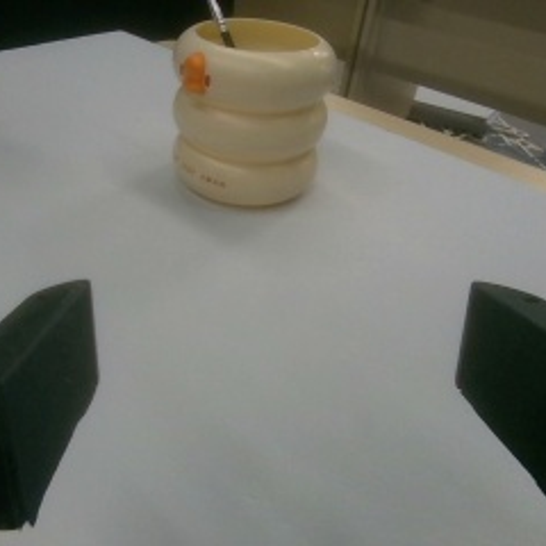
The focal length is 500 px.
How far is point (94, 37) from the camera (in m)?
0.58
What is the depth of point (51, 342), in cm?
7.8
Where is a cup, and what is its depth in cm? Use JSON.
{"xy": [246, 108], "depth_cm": 28.2}
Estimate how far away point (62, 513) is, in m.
0.17
